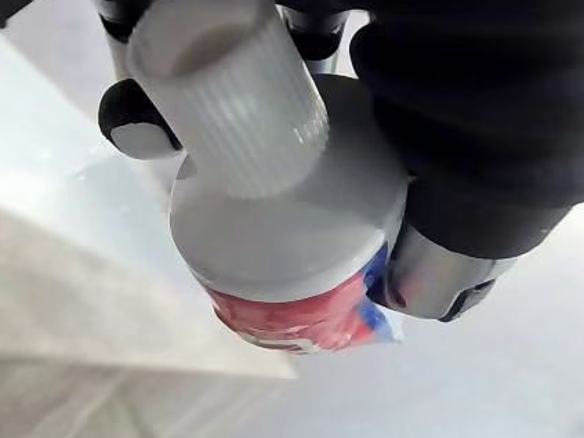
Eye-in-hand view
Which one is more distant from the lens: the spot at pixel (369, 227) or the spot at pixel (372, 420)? the spot at pixel (372, 420)
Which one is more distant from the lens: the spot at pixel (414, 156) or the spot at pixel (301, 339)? the spot at pixel (301, 339)
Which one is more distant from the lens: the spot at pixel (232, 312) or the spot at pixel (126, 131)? the spot at pixel (126, 131)
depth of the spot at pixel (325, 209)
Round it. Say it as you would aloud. three inches
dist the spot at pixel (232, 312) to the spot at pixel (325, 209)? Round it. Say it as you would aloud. one inch
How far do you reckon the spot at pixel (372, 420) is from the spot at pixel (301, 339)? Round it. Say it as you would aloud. forty-five inches
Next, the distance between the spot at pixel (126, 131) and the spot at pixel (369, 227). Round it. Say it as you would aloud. three inches
